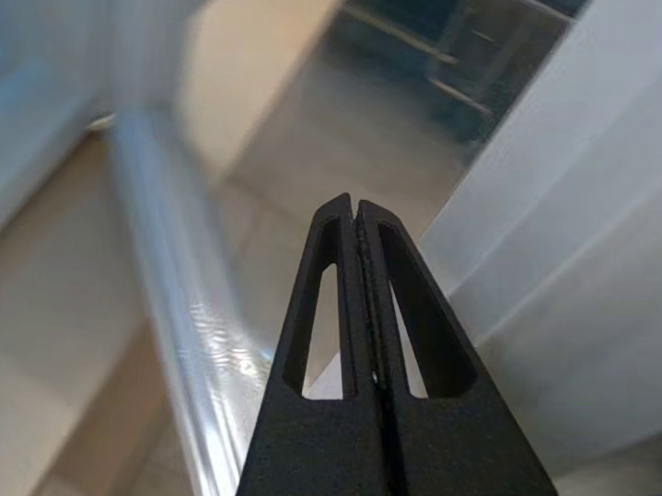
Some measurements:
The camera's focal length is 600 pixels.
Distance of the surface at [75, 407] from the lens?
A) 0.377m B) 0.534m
A
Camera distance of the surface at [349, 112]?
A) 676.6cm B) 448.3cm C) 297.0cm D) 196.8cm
D
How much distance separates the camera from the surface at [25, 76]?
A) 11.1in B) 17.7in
B
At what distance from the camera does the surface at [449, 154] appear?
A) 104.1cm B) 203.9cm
B
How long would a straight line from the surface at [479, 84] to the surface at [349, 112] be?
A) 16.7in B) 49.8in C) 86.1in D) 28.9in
A
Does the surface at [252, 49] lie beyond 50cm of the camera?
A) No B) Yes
B
